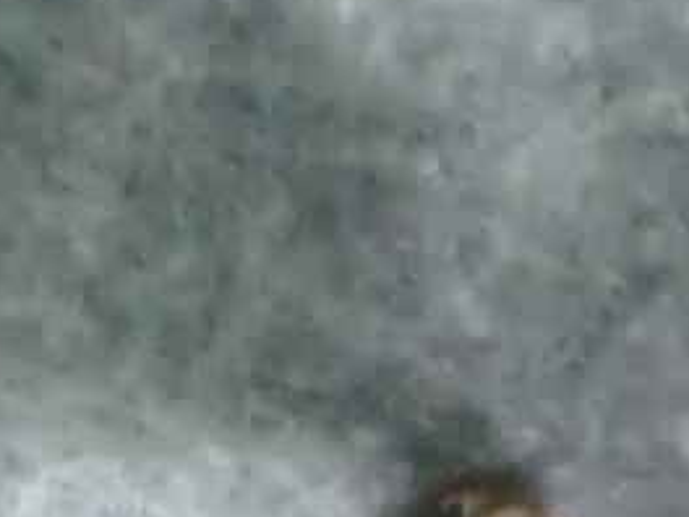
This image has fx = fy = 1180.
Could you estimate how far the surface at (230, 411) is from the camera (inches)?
In this image, the depth of the surface at (230, 411) is roughly 5.2 inches.
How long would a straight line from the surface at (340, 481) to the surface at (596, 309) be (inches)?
Measured in 3D, the distance from the surface at (340, 481) to the surface at (596, 309) is 1.4 inches.
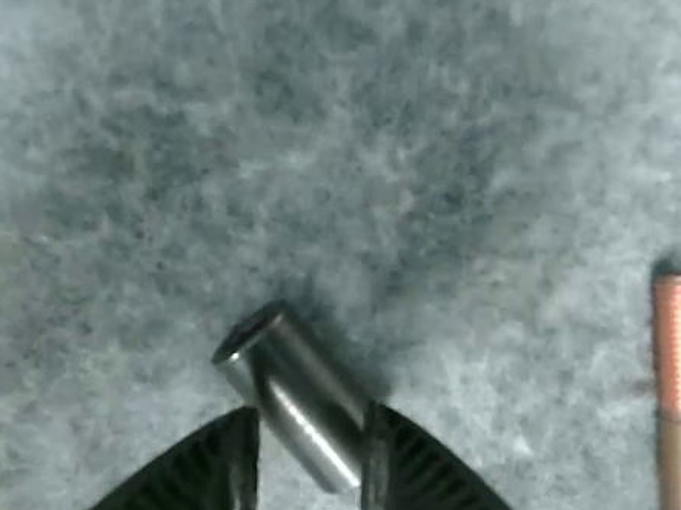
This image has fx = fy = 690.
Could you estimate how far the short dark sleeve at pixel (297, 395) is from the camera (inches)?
In this image, the depth of the short dark sleeve at pixel (297, 395) is roughly 4.8 inches.
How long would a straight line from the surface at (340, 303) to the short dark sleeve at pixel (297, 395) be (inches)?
Measured in 3D, the distance from the surface at (340, 303) to the short dark sleeve at pixel (297, 395) is 1.1 inches.
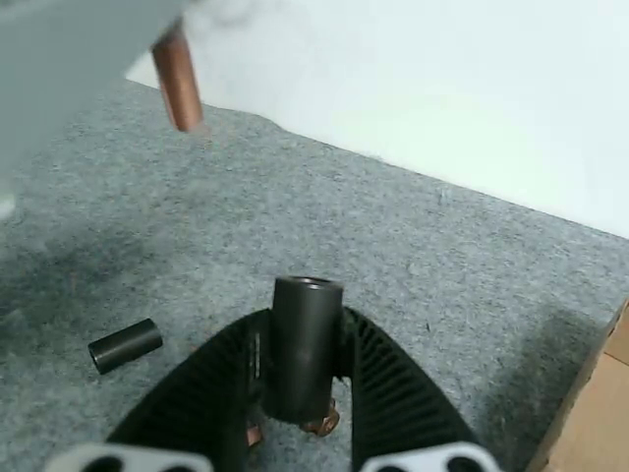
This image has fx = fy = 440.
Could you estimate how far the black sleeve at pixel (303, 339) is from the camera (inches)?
In this image, the depth of the black sleeve at pixel (303, 339) is roughly 4.7 inches.
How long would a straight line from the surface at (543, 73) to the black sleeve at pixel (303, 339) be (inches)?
Measured in 3D, the distance from the surface at (543, 73) to the black sleeve at pixel (303, 339) is 14.0 inches.
